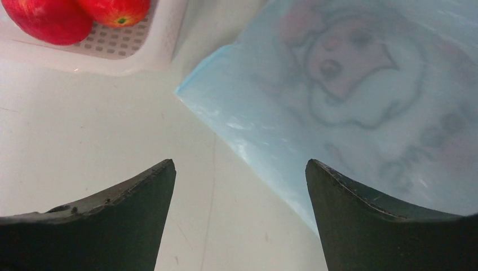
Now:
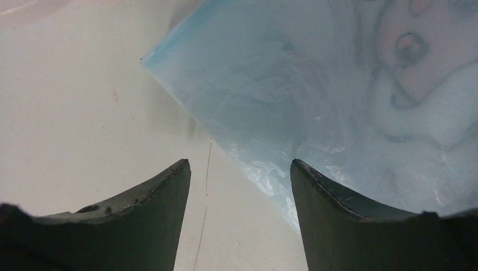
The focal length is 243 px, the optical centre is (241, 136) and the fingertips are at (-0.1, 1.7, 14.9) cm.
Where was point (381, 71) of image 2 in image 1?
[314, 84]
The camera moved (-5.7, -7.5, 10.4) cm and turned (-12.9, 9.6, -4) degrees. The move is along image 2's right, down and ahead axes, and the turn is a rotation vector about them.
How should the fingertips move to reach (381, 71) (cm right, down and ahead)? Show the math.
In image 1: (314, 84)
Lens distortion: small
With the camera's turn undone = (314, 84) rotated by (12.9, -9.6, 4) degrees = (280, 30)
Disparity in x = 280 - 381 = -101 px
Pixels from centre = 280 - 241 = 39 px
Depth = (focal length × move right - pixels from centre × move ahead) / disparity = (243 × (-5.7) - 39 × 10.4) / (-101) = (-1385.1 - 405.6) / (-101) = -1790.7 / (-101) = 17.7 cm
Right of the camera = (x - centre x) × depth / focal length = (381 - 241) × 17.7 / 243 = 10.2 cm
Down from the camera = (y - centre y) × depth / focal length = (71 - 136) × 17.7 / 243 = -4.7 cm
Offset = (right, down, depth) - fingertips = (10.2, -4.7, 17.7) - (-0.1, 1.7, 14.9) = (10.3, -6.4, 2.8) cm
Is that point where the fingertips would close? no
